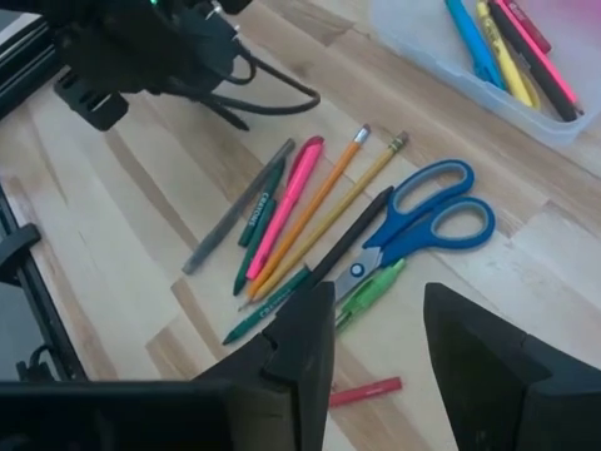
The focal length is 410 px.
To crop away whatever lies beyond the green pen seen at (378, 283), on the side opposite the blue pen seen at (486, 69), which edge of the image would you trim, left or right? left
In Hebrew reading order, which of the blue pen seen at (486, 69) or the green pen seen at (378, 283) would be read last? the green pen
